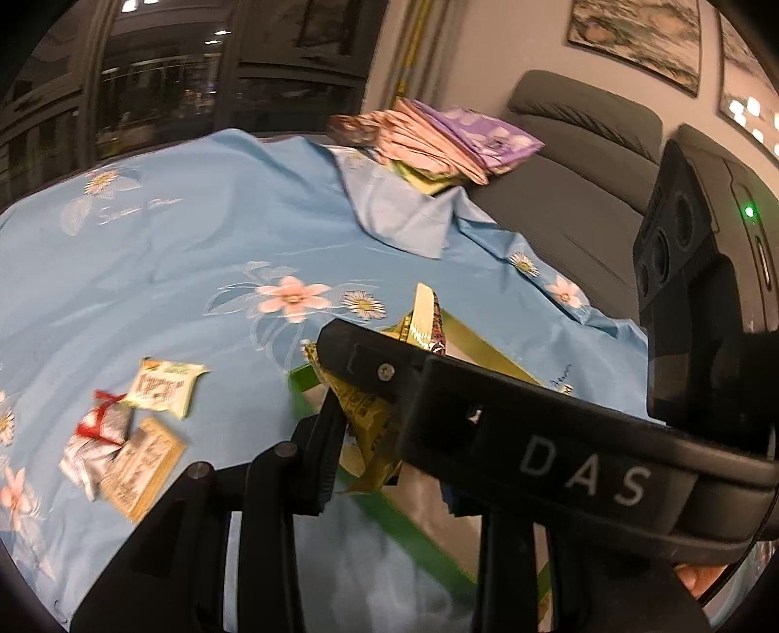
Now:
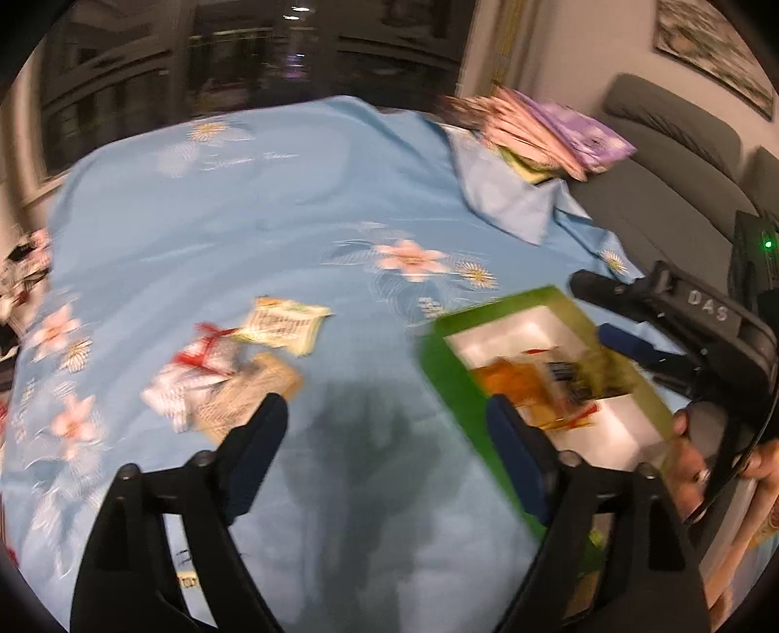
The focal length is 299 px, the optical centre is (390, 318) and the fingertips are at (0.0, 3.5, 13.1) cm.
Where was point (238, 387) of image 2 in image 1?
[129, 456]
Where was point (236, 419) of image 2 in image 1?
[131, 487]
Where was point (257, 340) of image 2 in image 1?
[142, 405]
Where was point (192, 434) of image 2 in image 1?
[101, 502]
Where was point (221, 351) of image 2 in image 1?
[112, 420]
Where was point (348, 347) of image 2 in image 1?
[224, 404]
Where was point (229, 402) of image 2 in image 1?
[124, 470]
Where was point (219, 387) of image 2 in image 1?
[116, 456]
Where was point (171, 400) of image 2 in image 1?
[79, 471]
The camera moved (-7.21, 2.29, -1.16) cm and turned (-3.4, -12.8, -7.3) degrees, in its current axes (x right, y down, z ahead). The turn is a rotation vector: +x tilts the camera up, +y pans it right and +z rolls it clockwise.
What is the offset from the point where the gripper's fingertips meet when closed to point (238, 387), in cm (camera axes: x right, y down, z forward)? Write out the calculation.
Same point in image 1: (129, 456)
Lens distortion: too large to triangulate
Depth ≈ 24.6 cm
Right of the camera ≈ -14.0 cm
Down from the camera ≈ 6.4 cm
Offset = (right, down, depth) - fingertips = (-14.0, 6.4, 24.6) - (0.0, 3.5, 13.1) = (-14.0, 2.9, 11.5) cm
If I closed now, would that point be between the fingertips? no
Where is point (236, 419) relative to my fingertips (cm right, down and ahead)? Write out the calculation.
Same point in image 1: (131, 487)
Lens distortion: too large to triangulate
Depth ≈ 22.3 cm
Right of the camera ≈ -13.3 cm
Down from the camera ≈ 8.7 cm
Offset = (right, down, depth) - fingertips = (-13.3, 8.7, 22.3) - (0.0, 3.5, 13.1) = (-13.3, 5.2, 9.2) cm
If I closed now, would that point be between the fingertips? no
